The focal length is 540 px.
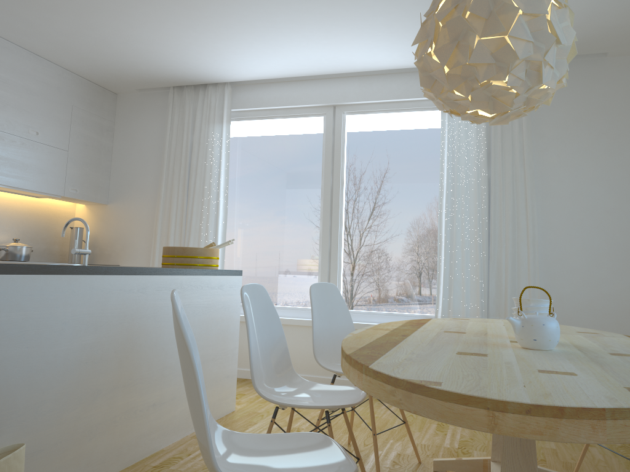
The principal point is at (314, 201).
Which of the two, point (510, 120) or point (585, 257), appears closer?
point (510, 120)

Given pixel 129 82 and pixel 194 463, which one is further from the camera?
pixel 129 82

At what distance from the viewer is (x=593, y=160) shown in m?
4.19

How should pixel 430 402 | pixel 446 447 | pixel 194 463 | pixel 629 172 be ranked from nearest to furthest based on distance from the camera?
pixel 430 402
pixel 194 463
pixel 446 447
pixel 629 172

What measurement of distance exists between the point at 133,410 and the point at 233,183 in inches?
111

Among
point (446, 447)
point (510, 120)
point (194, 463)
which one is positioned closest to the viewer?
point (510, 120)

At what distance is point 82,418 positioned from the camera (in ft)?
7.59

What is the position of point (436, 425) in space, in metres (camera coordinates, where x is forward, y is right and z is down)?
(3.51, 0.78, 1.45)

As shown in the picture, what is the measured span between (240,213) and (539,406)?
14.0ft

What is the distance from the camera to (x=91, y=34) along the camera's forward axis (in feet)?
13.7

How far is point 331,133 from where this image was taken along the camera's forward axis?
4.93 metres

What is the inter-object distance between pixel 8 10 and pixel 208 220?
2.25 meters

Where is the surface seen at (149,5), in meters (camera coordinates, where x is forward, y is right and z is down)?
(3.68, -1.12, -1.33)

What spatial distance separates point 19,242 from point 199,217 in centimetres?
162

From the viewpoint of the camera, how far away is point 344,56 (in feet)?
14.6

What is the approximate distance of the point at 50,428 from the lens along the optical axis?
84.5 inches

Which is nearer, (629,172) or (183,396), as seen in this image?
(183,396)

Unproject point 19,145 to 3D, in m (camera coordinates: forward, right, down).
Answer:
(4.46, -2.41, -0.46)

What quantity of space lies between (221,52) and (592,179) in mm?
3089

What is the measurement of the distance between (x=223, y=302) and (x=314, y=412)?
3.28 ft

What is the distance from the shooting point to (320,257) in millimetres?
4822

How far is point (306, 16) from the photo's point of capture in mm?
3753

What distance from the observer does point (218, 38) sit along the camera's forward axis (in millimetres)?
4168
